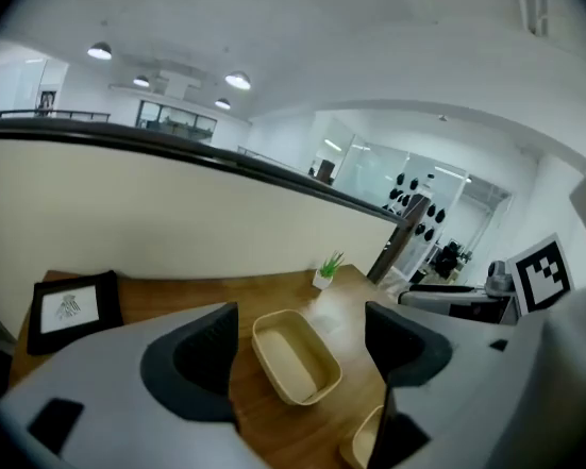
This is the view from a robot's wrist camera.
the depth at the point at (349, 263)? 69.4 centimetres
Which has more distance from the camera: the point at (313, 304) or the point at (427, 139)? the point at (427, 139)
Say how far the point at (329, 328) is from the point at (313, 304). 7.6 centimetres
distance the point at (280, 130) and the point at (217, 122) 317.6 centimetres
How far into the scene is the point at (256, 280), counting from the camera? 41.7 centimetres
Find the distance between the point at (329, 328) and the camera. 35.6 centimetres
Tell me which of the point at (280, 130) and the point at (217, 122) sits nearer to the lens. the point at (280, 130)
